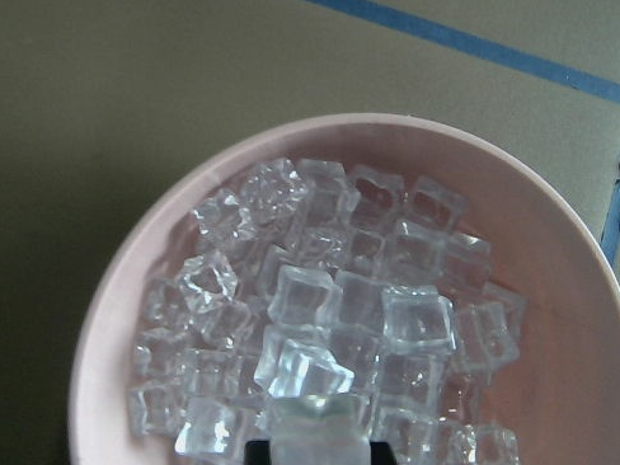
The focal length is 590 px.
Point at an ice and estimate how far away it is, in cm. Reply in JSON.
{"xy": [306, 297], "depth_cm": 24.1}
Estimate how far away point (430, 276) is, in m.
0.249
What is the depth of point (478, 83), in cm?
31.0
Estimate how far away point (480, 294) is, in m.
0.254
